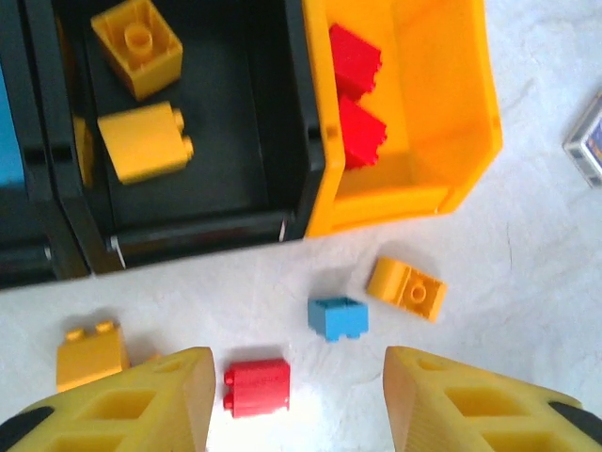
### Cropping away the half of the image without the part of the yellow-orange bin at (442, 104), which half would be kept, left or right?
Right.

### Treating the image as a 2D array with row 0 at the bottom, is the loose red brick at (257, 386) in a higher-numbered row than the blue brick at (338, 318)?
No.

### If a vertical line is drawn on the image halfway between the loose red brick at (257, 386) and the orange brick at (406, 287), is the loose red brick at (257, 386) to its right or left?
Left.

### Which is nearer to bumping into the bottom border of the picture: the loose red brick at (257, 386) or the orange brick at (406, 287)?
The loose red brick.

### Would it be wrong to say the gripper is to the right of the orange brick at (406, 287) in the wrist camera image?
Yes.

